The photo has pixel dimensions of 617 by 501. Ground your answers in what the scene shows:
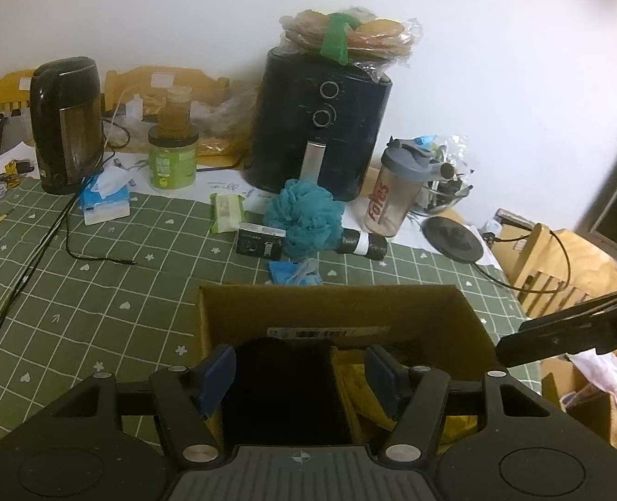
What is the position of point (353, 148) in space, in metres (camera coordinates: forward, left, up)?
(0.635, -0.087, 0.197)

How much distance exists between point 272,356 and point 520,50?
1.04m

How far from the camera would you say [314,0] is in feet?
2.40

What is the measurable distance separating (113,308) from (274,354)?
0.844 feet

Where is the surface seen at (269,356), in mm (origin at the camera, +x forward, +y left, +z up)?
(298, 35, -96)

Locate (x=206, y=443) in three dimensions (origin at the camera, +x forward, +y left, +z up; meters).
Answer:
(0.060, 0.021, -0.039)

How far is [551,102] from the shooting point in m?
0.81

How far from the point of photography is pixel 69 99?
459 mm

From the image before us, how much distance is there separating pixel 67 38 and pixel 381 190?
1120mm

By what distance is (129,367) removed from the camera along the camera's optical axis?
35.1 cm

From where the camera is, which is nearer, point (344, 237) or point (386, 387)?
point (386, 387)

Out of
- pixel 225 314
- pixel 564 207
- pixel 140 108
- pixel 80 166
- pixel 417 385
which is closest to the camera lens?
pixel 417 385

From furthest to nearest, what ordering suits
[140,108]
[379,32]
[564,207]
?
[564,207]
[140,108]
[379,32]

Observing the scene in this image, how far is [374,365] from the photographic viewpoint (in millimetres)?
128

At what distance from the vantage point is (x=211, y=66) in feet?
2.82

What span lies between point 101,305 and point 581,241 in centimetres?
99.2

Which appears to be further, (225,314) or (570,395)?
(570,395)

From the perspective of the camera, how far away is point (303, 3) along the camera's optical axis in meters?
0.74

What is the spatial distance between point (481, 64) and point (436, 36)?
155mm

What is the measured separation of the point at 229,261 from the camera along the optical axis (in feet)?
1.73

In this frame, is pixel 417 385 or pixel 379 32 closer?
pixel 417 385

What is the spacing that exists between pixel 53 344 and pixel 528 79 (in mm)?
1262

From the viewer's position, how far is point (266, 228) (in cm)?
53.0
